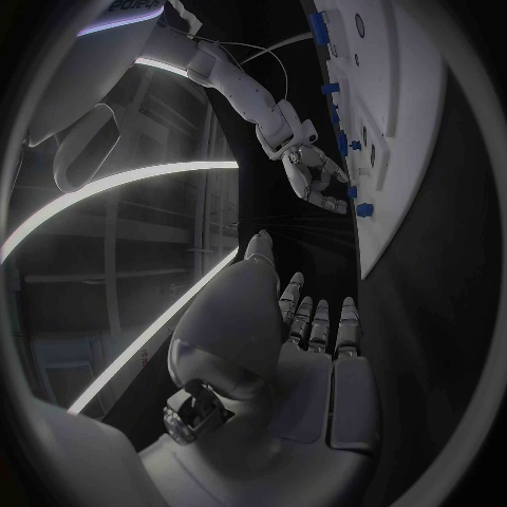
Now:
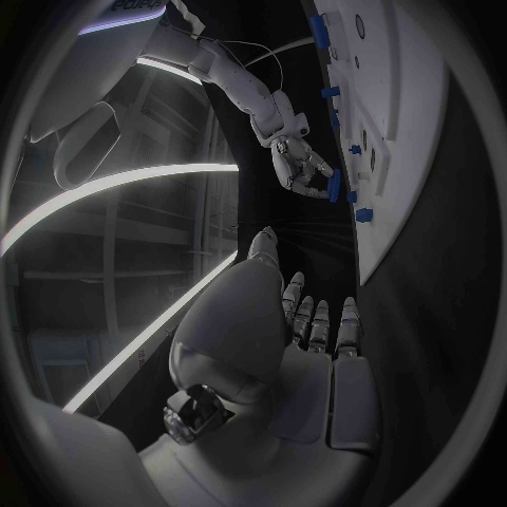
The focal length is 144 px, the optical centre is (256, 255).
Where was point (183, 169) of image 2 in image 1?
[182, 167]
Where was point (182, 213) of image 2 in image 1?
[182, 212]
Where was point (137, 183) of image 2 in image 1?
[137, 183]
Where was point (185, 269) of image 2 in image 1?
[186, 268]
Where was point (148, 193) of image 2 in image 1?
[148, 193]
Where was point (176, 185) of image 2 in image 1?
[176, 184]
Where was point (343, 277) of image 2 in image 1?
[344, 272]
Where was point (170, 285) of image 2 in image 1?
[172, 284]
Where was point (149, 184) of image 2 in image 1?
[149, 183]
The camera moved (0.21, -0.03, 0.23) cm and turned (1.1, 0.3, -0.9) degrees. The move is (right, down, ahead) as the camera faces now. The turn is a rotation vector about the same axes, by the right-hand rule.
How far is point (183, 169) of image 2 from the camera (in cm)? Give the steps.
Match in image 1: (182, 167)
Lens distortion: too large to triangulate
Estimated depth ≈ 162.8 cm
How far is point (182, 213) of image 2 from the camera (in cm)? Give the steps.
Match in image 1: (182, 212)
Lens distortion: too large to triangulate
Estimated depth ≈ 217.5 cm
